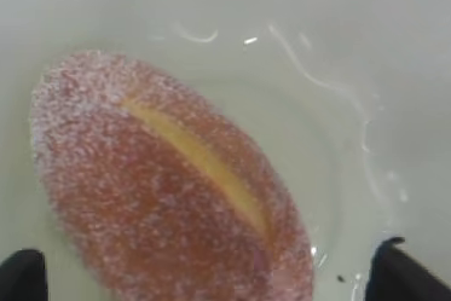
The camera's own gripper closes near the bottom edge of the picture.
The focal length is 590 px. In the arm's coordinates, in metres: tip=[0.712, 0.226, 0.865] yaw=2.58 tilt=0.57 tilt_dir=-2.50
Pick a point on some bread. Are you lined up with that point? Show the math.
Bread: at (172, 202)
Spot straight below the gripper: (164, 273)
Offset right in the picture ≈ 0.001 m
Offset up in the picture ≈ 0.019 m
Picture right, in the arm's axes = (cos(yaw), sin(yaw)) = (cos(2.58), sin(2.58)) = (-0.846, 0.533)
Picture up, in the arm's axes = (-sin(yaw), cos(yaw)) = (-0.533, -0.846)
Move = offset right × picture right + offset up × picture up = 0.001 × (-0.846, 0.533) + 0.019 × (-0.533, -0.846) = (-0.011, -0.016) m
Goal = tip + move = (0.712, 0.226) + (-0.011, -0.016) = (0.701, 0.210) m
Distance to move = √((-0.011)² + (-0.016)²) = 0.019 m
Lined up (within 0.02 m)? 0.019 < 0.02, so yes
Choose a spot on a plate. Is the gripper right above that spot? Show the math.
Plate: at (439, 106)
Spot straight below the gripper: (164, 273)
Offset right in the picture ≈ 0.105 m
Offset up in the picture ≈ 0.058 m
Picture right, in the arm's axes = (cos(yaw), sin(yaw)) = (cos(2.58), sin(2.58)) = (-0.846, 0.533)
Picture up, in the arm's axes = (-sin(yaw), cos(yaw)) = (-0.533, -0.846)
Move = offset right × picture right + offset up × picture up = 0.105 × (-0.846, 0.533) + 0.058 × (-0.533, -0.846) = (-0.120, 0.007) m
Goal = tip + move = (0.712, 0.226) + (-0.120, 0.007) = (0.592, 0.233) m
Distance to move = √((-0.120)² + 0.007²) = 0.120 m
Lined up (within 0.02 m)? 0.120 ≥ 0.02, so no
